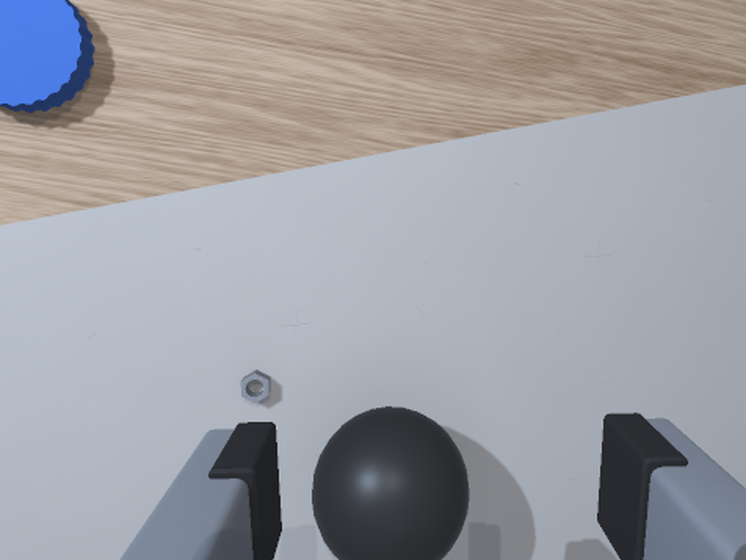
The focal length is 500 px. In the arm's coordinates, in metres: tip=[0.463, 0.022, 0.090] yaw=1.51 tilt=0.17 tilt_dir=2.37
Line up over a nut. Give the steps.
Nut: pixel (249, 392)
Going straight down, the gripper lands at: (375, 329)
Offset right in the image ≈ -0.062 m
Offset up in the image ≈ -0.028 m
Image right, in the arm's axes = (cos(yaw), sin(yaw)) = (cos(1.51), sin(1.51)) = (0.061, 0.998)
Image up, in the arm's axes = (-sin(yaw), cos(yaw)) = (-0.998, 0.061)
Move = offset right × image right + offset up × image up = -0.062 × (0.061, 0.998) + (-0.028) × (-0.998, 0.061) = (0.024, -0.064) m
Goal = tip + move = (0.463, 0.022) + (0.024, -0.064) = (0.487, -0.042) m
Length of the move = √(0.024² + (-0.064)²) = 0.068 m
Lined up already (within 0.02 m)? 0.068 ≥ 0.02, so no
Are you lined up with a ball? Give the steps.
Ball: pixel (391, 488)
Going straight down, the gripper lands at: (375, 329)
Offset right in the image ≈ -0.001 m
Offset up in the image ≈ -0.049 m
Image right, in the arm's axes = (cos(yaw), sin(yaw)) = (cos(1.51), sin(1.51)) = (0.061, 0.998)
Image up, in the arm's axes = (-sin(yaw), cos(yaw)) = (-0.998, 0.061)
Move = offset right × image right + offset up × image up = -0.001 × (0.061, 0.998) + (-0.049) × (-0.998, 0.061) = (0.049, -0.004) m
Goal = tip + move = (0.463, 0.022) + (0.049, -0.004) = (0.512, 0.018) m
Length of the move = √(0.049² + (-0.004)²) = 0.049 m
Lined up (within 0.02 m)? 0.049 ≥ 0.02, so no
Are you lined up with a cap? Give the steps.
Cap: pixel (39, 44)
Going straight down, the gripper lands at: (375, 329)
Offset right in the image ≈ -0.144 m
Offset up in the image ≈ 0.131 m
Image right, in the arm's axes = (cos(yaw), sin(yaw)) = (cos(1.51), sin(1.51)) = (0.061, 0.998)
Image up, in the arm's axes = (-sin(yaw), cos(yaw)) = (-0.998, 0.061)
Move = offset right × image right + offset up × image up = -0.144 × (0.061, 0.998) + 0.131 × (-0.998, 0.061) = (-0.140, -0.136) m
Goal = tip + move = (0.463, 0.022) + (-0.140, -0.136) = (0.323, -0.114) m
Length of the move = √((-0.140)² + (-0.136)²) = 0.195 m
Lined up (within 0.02 m)? 0.195 ≥ 0.02, so no
